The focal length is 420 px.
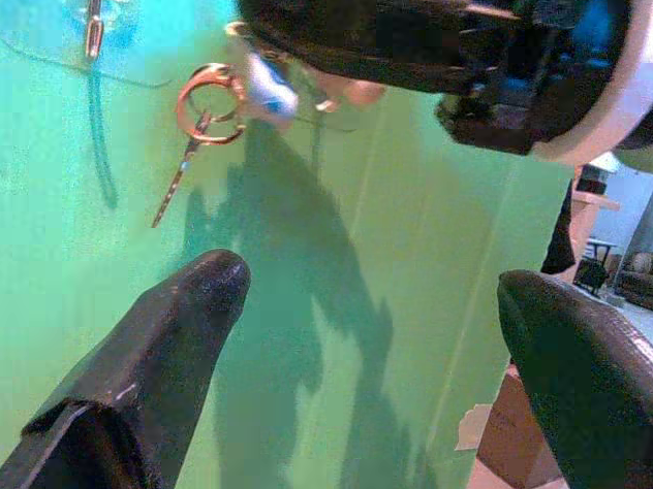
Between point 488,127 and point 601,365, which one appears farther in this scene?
point 488,127

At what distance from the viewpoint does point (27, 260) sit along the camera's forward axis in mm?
157

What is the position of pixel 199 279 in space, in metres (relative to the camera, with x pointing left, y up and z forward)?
(0.025, -0.007, 0.085)

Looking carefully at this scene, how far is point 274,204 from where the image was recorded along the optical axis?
0.199 meters

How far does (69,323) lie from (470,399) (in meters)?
0.299

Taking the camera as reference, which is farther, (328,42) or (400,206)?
(400,206)

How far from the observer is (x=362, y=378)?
0.267 meters

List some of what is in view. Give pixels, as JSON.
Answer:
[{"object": "ring", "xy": [209, 101]}]

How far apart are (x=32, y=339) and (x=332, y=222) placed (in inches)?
5.49

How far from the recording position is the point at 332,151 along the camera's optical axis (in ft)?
0.680

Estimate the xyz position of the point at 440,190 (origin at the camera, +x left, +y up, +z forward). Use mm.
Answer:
(-70, 33, 257)

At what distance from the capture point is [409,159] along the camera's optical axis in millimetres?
237

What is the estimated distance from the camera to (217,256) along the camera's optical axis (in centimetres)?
9.7

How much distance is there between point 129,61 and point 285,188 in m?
0.081

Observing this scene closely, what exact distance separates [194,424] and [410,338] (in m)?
0.221

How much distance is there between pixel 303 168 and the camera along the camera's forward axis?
0.201 m

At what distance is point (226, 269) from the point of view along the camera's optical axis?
0.309ft

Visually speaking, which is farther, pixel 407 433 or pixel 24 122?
pixel 407 433
